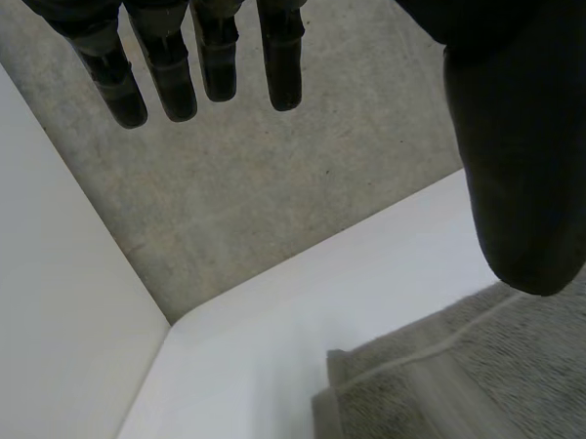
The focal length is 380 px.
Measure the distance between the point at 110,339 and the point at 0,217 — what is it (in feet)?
0.623

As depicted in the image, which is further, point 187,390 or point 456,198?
point 456,198

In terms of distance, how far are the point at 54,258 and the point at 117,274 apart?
0.406 feet

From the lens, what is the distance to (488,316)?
27.7cm

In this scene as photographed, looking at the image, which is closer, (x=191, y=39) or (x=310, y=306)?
(x=310, y=306)

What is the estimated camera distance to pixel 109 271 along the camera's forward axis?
0.555 m

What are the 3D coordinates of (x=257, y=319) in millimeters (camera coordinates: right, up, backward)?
(-46, -128, -491)

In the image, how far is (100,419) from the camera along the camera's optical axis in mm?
391

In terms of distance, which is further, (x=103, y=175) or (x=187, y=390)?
(x=103, y=175)

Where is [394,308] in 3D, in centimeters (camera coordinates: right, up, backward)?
(9.5, -8.4, -35.9)

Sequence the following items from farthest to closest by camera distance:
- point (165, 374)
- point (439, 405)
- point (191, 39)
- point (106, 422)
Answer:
point (191, 39) > point (165, 374) > point (106, 422) > point (439, 405)

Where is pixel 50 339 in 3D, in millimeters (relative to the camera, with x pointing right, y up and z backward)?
(-246, -121, -384)

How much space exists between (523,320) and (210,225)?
1.578ft

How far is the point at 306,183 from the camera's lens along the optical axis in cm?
63.0

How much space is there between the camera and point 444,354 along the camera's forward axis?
0.886ft

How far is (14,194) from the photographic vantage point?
44.4 cm

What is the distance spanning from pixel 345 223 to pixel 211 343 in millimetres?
291

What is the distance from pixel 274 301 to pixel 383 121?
335 millimetres

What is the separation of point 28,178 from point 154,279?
24.7 cm

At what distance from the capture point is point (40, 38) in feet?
1.826

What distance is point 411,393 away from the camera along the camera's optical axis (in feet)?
0.836

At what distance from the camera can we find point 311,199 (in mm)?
636

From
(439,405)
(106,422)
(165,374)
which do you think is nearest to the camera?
(439,405)
